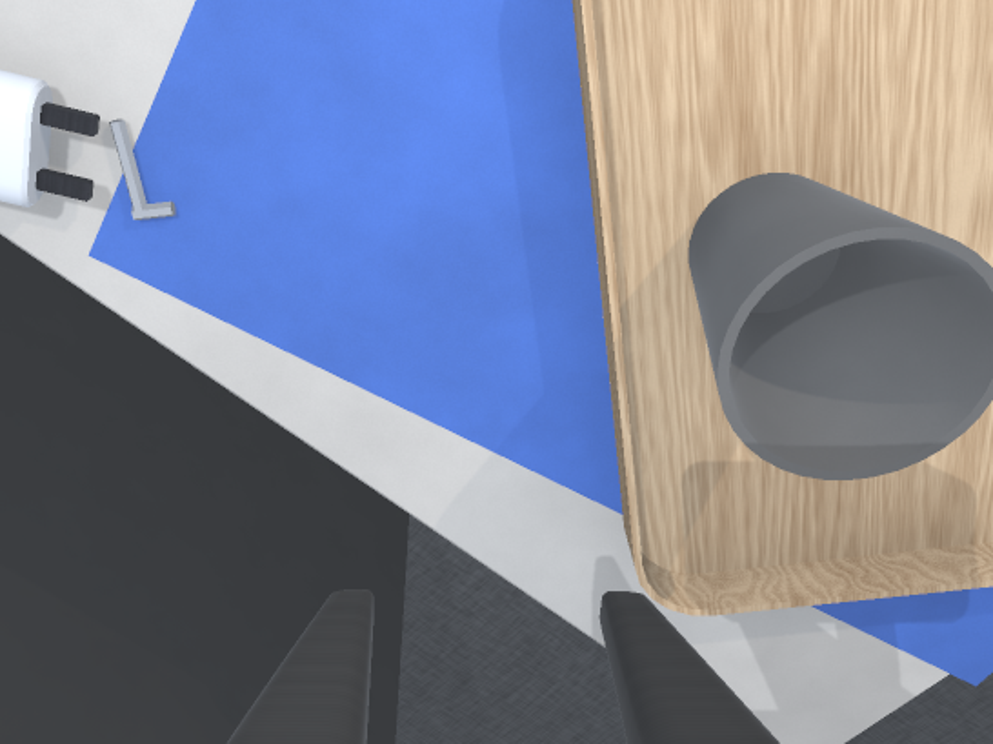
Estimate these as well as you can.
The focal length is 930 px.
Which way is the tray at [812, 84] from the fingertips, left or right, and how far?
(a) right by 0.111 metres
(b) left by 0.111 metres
a
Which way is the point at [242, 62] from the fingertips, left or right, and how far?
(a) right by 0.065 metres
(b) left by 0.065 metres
b
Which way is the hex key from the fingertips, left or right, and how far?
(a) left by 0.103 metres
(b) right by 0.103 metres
a
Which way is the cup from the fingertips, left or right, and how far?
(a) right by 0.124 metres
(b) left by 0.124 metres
a
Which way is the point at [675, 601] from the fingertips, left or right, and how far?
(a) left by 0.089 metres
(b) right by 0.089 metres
b
